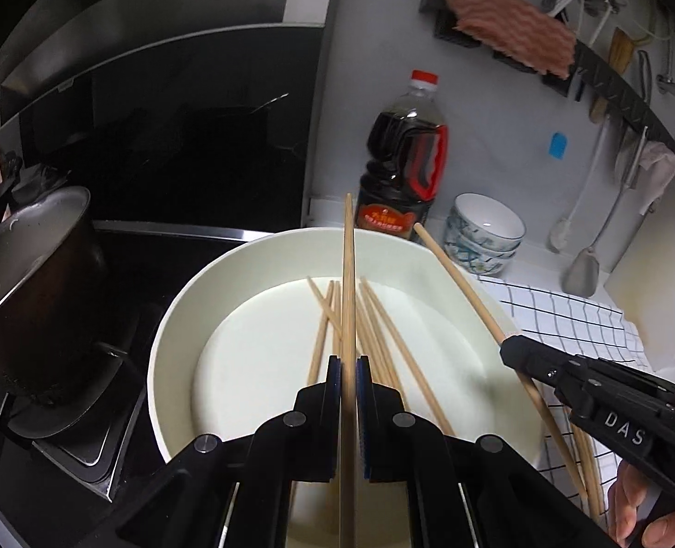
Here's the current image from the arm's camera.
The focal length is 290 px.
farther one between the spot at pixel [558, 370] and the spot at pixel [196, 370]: The spot at pixel [196, 370]
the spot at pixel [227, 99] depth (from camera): 28.0 cm
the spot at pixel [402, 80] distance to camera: 32.5 cm
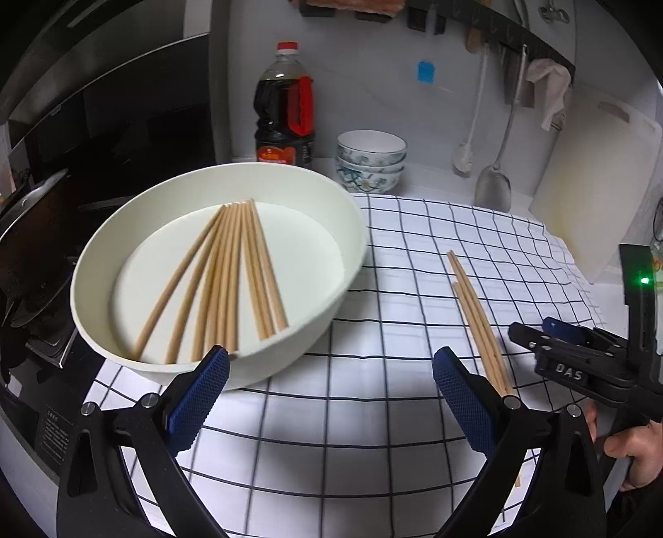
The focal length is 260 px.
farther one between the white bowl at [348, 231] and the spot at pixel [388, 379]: The white bowl at [348, 231]
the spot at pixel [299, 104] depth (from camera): 30.7 cm
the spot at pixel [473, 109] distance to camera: 36.3 cm
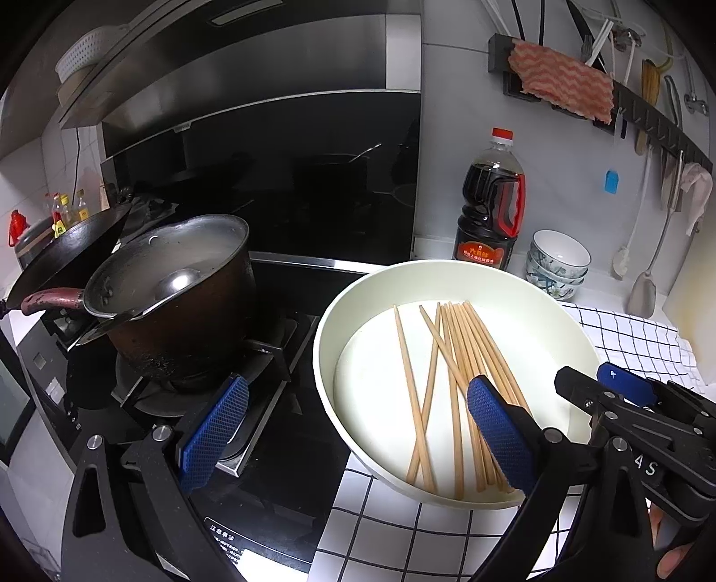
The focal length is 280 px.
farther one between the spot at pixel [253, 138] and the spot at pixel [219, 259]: The spot at pixel [253, 138]
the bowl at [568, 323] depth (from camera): 24.9 cm
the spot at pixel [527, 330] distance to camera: 30.7 cm
